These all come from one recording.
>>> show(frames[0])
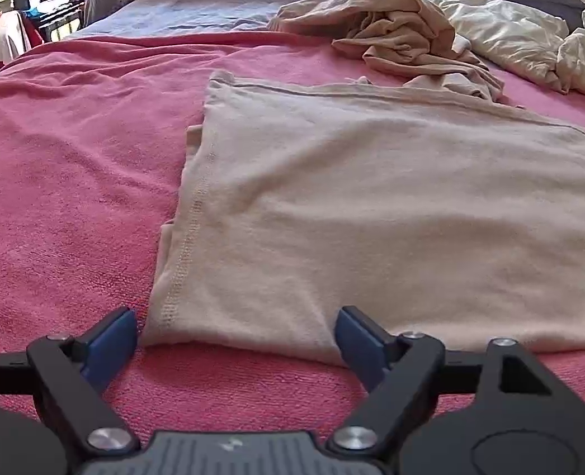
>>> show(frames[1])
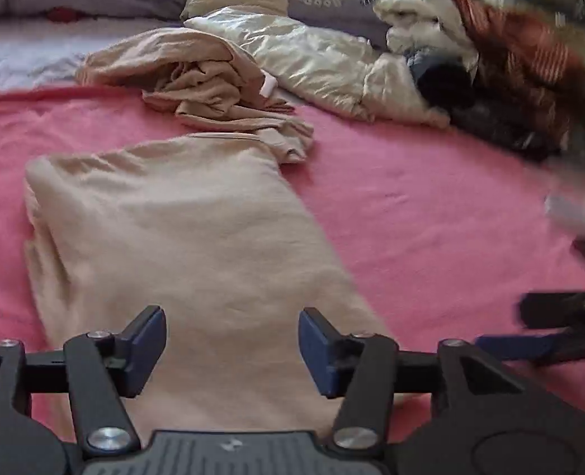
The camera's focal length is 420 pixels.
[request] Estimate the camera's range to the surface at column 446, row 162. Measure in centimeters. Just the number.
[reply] 61
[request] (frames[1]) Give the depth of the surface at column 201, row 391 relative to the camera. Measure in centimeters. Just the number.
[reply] 20
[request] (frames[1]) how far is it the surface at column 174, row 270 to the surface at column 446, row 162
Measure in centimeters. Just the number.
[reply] 50
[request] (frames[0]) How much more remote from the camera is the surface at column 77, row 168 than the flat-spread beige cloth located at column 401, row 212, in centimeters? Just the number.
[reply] 3
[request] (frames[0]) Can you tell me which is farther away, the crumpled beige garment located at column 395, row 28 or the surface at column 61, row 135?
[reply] crumpled beige garment located at column 395, row 28
